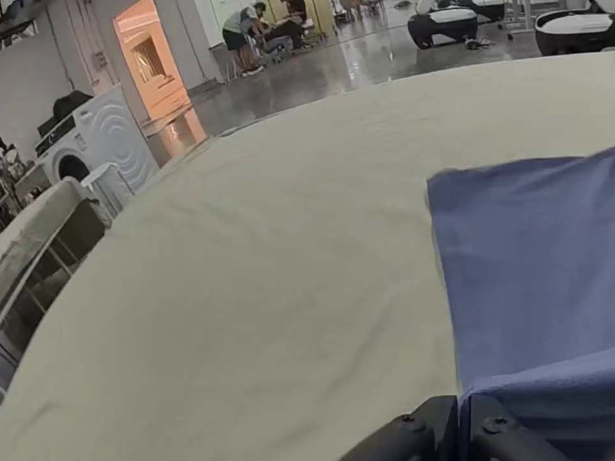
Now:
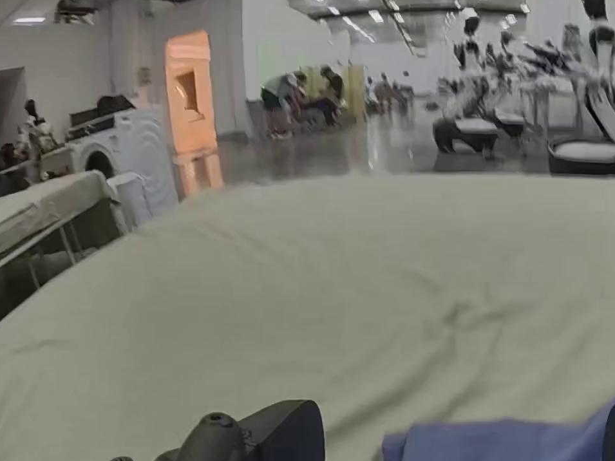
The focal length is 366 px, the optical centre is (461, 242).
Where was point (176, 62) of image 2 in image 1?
[129, 35]
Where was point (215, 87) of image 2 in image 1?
[174, 45]
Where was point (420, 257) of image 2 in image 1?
[408, 190]
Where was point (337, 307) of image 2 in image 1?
[314, 285]
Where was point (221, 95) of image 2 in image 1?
[183, 51]
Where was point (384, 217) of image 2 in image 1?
[360, 143]
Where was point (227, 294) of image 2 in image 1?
[195, 292]
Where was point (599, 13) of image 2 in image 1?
out of view
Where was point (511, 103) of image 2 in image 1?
out of view
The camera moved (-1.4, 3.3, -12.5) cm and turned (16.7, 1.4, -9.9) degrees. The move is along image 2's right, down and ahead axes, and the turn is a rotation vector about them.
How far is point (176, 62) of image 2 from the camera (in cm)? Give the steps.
Same point in image 1: (129, 35)
Lens distortion: too large to triangulate
Depth ~ 543.0 cm
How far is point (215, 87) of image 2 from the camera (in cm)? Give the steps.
Same point in image 1: (174, 45)
Lens distortion: too large to triangulate
Depth ~ 582.8 cm
